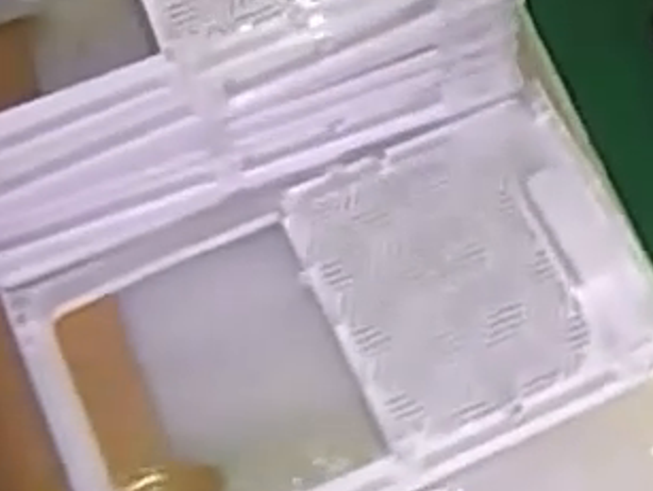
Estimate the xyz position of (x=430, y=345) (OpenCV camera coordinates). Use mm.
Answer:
(60, 57, 773)

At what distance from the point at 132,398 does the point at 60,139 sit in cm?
16.3

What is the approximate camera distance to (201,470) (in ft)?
2.523

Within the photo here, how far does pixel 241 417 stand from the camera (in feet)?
2.546

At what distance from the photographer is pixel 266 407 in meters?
0.775

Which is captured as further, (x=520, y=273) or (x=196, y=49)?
(x=520, y=273)

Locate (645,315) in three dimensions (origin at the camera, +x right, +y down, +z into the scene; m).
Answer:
(0.187, 0.041, 0.782)

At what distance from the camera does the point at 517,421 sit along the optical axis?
757 millimetres

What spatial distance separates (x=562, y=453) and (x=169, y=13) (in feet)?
1.065

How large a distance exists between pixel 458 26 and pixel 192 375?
25.2 cm

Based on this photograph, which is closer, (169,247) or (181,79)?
(181,79)

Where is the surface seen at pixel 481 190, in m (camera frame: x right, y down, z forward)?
(0.094, -0.034, 0.814)

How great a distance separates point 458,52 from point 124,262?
23.2 centimetres

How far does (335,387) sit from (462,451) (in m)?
0.081

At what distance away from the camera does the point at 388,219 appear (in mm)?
805

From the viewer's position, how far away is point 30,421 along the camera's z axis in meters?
0.766

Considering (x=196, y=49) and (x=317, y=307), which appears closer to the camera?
(x=196, y=49)

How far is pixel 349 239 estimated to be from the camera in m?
0.797

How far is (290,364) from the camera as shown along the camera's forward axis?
0.780 m

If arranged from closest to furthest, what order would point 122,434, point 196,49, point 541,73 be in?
point 196,49, point 122,434, point 541,73

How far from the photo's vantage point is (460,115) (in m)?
0.821

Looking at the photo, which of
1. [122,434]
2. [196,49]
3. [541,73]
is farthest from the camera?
[541,73]

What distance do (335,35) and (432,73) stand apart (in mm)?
88
